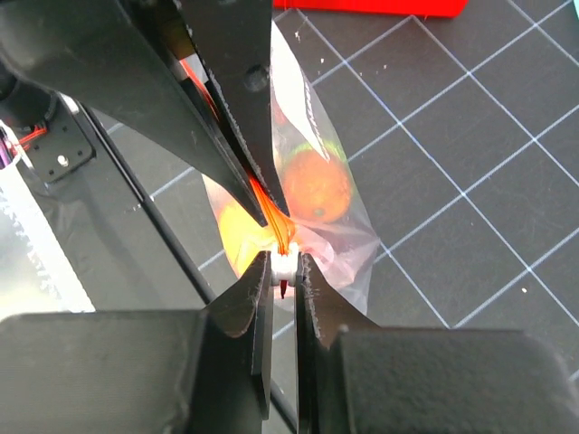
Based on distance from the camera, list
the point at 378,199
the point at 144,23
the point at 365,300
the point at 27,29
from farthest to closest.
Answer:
the point at 378,199, the point at 365,300, the point at 144,23, the point at 27,29

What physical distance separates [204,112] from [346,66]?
0.378m

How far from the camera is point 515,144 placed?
0.403 metres

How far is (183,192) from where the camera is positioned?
41.3 cm

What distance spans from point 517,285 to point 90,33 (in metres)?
0.428

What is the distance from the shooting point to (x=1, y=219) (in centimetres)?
41.5

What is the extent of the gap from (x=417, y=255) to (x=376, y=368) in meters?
0.377

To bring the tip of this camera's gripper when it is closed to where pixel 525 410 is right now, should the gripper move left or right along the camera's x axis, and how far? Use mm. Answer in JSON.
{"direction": "right", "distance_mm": 22}

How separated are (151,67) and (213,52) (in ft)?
0.048

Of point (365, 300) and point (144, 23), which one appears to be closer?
point (144, 23)

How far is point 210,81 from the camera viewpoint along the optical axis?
95 mm

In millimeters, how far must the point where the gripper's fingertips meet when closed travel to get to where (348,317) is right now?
72

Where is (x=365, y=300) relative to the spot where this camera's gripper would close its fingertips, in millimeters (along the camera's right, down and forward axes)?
(81, 71, 225)

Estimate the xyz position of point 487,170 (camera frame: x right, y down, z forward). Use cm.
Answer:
(22.2, -5.2, 39.8)

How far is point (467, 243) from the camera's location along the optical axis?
383 mm

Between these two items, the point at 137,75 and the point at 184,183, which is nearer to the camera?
the point at 137,75

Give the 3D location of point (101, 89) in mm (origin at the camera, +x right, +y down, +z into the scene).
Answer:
(-41, -27, 75)

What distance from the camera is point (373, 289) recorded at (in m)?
0.379

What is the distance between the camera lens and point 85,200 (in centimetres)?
41.4

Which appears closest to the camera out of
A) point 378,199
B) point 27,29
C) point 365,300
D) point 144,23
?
point 27,29

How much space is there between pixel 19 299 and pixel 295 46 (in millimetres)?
441

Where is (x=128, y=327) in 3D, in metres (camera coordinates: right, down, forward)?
(-0.015, 0.010, 0.033)

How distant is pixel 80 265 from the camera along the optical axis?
0.399 m

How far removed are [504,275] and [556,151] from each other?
15.7 cm

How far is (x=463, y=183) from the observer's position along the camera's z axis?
397 mm

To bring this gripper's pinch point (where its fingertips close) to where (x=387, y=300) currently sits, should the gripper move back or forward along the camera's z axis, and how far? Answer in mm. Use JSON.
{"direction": "forward", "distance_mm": 227}

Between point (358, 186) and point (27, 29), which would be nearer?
point (27, 29)
